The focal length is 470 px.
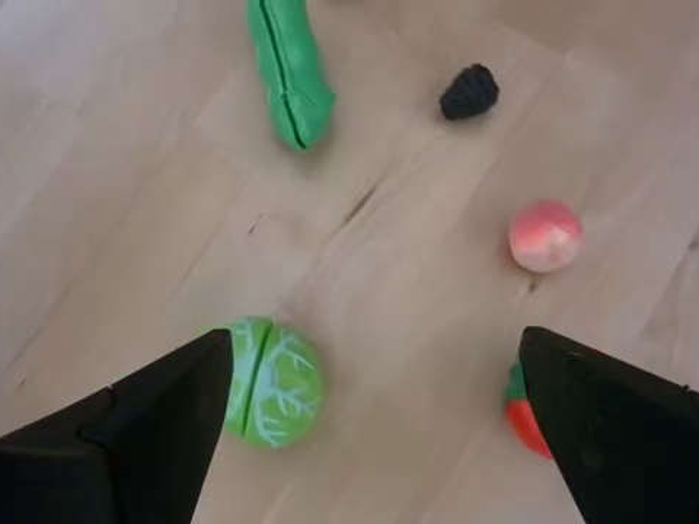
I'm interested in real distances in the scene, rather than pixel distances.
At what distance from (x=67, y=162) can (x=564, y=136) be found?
234 millimetres

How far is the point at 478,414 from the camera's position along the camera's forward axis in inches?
7.66

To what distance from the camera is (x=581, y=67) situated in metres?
0.239

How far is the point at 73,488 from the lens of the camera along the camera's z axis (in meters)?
0.048

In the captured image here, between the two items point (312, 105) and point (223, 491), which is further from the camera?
point (312, 105)

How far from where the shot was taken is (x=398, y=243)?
0.211 meters

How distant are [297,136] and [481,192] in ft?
0.285

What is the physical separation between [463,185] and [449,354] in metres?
0.077

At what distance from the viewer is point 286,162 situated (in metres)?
0.218

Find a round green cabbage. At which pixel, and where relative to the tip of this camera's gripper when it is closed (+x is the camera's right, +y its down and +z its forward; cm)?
(271, 382), offset (-3.2, 2.4, 6.2)

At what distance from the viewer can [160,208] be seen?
20.9cm

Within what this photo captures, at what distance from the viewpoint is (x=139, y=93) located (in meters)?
0.222

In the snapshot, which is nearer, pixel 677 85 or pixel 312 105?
pixel 312 105

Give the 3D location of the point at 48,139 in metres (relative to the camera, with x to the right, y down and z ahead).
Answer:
(-0.142, -0.058, 0.214)

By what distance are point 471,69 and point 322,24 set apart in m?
0.080

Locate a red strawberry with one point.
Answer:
[524, 419]

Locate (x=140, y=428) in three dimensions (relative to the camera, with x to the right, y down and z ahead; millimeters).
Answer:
(-29, 23, 63)

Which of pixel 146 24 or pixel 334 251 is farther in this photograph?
pixel 146 24

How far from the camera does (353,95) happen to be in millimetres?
228
